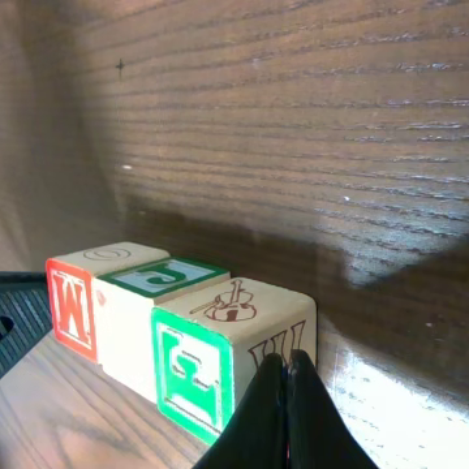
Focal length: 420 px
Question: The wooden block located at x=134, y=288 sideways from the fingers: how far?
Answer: Probably 3.8 cm left.

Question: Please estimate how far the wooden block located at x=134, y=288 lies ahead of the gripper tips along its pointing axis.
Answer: 2.4 cm ahead.

